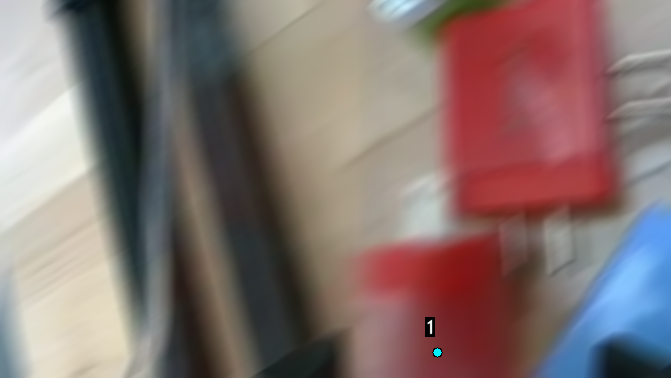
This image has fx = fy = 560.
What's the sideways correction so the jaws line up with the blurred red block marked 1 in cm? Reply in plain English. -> Taken left-right from the claw, the blurred red block marked 1 is located 0.4 cm left.
